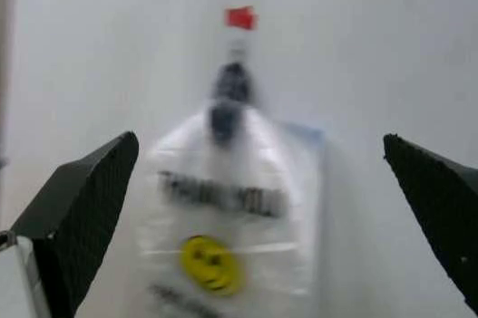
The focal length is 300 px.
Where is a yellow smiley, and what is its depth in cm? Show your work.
Pixel: (209, 264)
Edges: (186, 240), (237, 291)
Apparent size = sqrt((237 - 186)**2 + (291 - 240)**2) = 72 px
Physical size ~ 11.3 cm
Depth = focal length * physical size / apparent size = 300 * 11.3 / 72 = 47.1 cm
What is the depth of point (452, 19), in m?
0.38
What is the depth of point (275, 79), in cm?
49.2
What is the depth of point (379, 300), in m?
0.41
